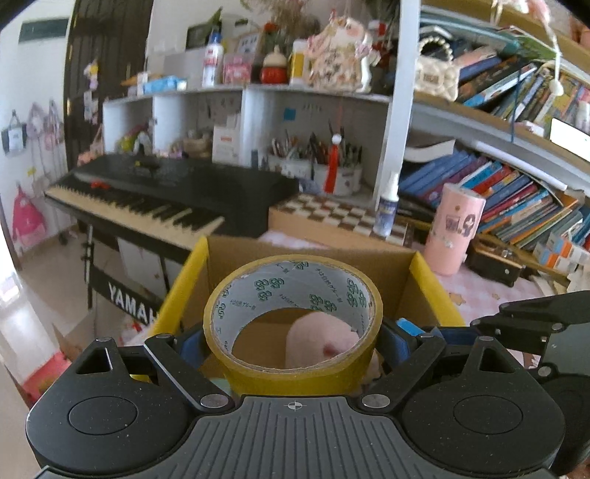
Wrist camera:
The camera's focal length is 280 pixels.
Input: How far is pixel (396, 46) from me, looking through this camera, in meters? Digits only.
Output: 0.454
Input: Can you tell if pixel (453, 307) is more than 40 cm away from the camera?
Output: no
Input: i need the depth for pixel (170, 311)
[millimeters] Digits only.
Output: 182
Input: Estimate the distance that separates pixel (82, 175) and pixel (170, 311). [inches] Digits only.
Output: 37.7
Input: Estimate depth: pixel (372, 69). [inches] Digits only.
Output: 19.1
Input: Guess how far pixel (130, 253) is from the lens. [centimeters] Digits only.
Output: 117.2
